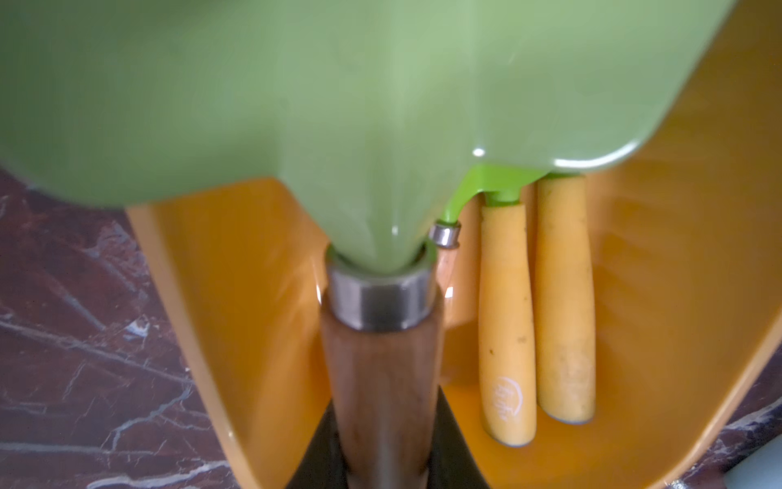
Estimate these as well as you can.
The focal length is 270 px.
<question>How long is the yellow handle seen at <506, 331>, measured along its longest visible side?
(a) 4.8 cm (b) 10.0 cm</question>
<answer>b</answer>
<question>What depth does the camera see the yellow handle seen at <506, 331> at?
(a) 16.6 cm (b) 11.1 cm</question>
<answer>b</answer>
